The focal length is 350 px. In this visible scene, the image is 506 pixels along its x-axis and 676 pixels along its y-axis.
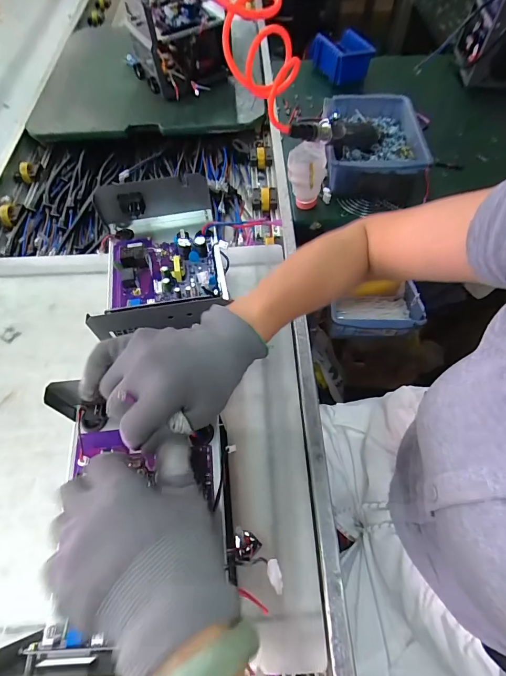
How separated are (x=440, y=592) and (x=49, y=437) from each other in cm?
52.5

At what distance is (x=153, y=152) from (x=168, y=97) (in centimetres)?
14.6

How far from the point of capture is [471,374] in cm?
26.8

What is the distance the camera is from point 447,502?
255mm

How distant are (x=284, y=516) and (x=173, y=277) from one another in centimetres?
32.9

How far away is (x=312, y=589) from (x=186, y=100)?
1022 millimetres

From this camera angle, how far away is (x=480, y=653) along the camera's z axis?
395 mm

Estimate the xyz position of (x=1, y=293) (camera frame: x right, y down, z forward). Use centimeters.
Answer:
(-43.8, -7.8, 61.7)

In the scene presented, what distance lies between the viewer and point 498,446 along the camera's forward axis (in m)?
0.23

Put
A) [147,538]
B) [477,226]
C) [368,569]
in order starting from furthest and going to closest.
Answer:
[368,569]
[477,226]
[147,538]

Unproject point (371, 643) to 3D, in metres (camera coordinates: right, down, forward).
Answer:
(0.152, 0.391, 0.454)

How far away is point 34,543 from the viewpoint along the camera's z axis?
42.6 centimetres

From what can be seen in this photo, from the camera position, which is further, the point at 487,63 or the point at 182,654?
the point at 487,63

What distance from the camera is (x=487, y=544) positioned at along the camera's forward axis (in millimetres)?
225

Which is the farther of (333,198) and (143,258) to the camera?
(333,198)

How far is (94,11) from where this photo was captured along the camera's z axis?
131.1 cm

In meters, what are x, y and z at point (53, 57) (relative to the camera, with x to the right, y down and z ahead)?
(-0.567, -0.796, 1.006)

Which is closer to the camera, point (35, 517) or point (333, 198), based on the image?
point (35, 517)

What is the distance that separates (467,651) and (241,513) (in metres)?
0.29

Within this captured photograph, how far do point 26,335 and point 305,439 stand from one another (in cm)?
47.0

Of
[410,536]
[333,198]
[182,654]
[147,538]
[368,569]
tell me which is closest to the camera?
[182,654]

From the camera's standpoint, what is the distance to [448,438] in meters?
0.27

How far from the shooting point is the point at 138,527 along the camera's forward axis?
0.20 meters
